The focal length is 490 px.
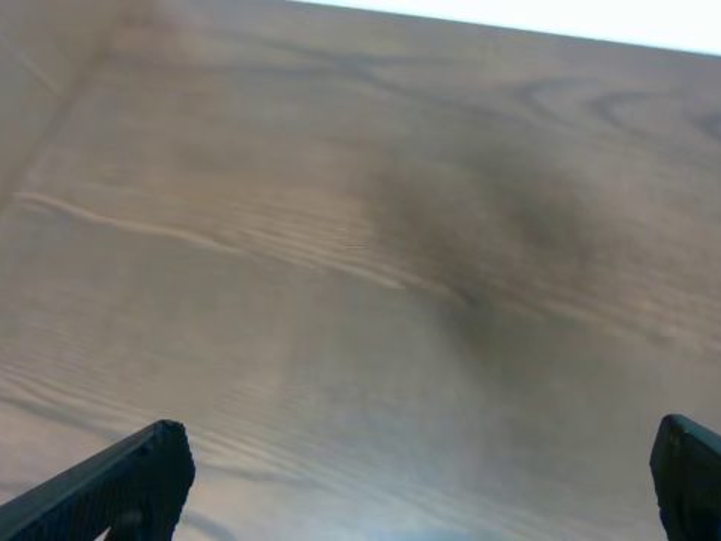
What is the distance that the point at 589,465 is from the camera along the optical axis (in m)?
0.374

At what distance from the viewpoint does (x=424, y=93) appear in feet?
1.773

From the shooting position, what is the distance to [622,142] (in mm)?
479

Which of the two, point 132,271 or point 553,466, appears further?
point 132,271

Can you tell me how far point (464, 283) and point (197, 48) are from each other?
1.460 ft

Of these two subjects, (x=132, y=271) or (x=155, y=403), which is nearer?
(x=155, y=403)

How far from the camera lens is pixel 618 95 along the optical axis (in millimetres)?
501

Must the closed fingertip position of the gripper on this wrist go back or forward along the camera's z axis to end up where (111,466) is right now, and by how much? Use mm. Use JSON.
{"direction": "back", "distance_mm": 20}

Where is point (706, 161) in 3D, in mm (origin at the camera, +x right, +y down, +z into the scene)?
(349, -110, 456)

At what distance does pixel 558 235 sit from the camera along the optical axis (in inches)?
17.79

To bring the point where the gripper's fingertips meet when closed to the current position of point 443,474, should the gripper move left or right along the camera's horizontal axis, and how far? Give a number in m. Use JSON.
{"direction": "right", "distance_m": 0.060}

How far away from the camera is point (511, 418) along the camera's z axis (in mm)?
398

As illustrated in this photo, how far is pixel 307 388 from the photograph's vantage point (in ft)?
1.431

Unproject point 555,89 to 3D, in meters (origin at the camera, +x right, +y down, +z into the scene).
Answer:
(0.214, -0.199, 0.517)

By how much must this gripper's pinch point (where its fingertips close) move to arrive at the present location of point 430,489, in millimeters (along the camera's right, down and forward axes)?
(48, 142, 294)

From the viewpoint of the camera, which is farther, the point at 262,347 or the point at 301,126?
the point at 301,126

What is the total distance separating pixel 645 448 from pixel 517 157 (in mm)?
296

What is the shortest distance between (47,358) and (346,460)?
0.996 ft

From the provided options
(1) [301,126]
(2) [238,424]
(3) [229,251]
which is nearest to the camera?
(2) [238,424]

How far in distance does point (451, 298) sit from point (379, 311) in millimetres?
68

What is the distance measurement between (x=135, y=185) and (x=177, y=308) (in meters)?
0.159

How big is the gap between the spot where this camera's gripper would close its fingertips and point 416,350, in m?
0.343

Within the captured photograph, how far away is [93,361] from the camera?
47.9 cm

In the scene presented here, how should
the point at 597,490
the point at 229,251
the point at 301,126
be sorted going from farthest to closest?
the point at 301,126
the point at 229,251
the point at 597,490

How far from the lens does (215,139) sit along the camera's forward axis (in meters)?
0.561

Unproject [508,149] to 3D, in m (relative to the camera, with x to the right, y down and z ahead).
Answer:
(0.155, -0.126, 0.496)

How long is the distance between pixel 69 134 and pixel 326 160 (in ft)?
1.016
